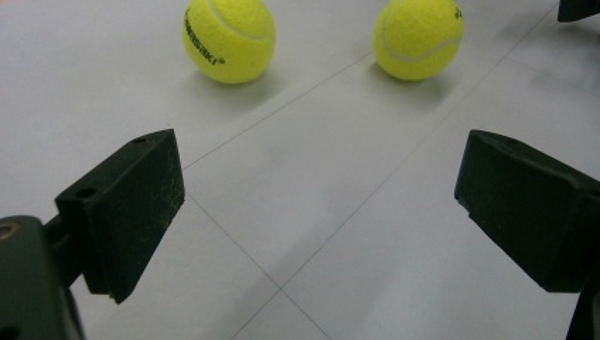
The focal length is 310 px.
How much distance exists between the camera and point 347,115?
0.220 metres

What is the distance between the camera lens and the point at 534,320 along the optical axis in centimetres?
14.1

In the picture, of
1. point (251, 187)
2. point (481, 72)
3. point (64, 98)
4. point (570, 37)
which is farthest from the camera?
point (570, 37)

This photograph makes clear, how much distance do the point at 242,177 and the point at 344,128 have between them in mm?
80

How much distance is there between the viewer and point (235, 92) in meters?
0.229

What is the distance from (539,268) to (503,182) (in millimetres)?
21

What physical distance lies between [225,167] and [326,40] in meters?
0.174

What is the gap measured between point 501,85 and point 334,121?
0.529ft

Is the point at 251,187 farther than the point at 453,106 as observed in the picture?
No

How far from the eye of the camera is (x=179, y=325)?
0.125 meters

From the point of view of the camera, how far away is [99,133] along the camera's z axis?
19.8cm

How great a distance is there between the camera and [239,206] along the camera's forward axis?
0.164 m

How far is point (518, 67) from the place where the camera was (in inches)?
11.16

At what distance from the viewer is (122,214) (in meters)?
0.066

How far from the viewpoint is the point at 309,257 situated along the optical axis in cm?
14.9

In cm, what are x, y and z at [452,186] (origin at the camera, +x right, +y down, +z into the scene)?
(9.3, 1.0, 18.5)

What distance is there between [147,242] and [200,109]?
0.156m

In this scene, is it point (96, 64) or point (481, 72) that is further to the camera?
point (481, 72)

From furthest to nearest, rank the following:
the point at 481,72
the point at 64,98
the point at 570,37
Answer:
the point at 570,37, the point at 481,72, the point at 64,98

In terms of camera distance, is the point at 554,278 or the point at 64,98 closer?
the point at 554,278

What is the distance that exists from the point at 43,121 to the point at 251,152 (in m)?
0.143

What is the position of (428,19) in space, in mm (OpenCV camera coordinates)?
(88, -102, 207)

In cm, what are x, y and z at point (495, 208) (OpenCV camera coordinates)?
(5.1, 1.0, 7.9)
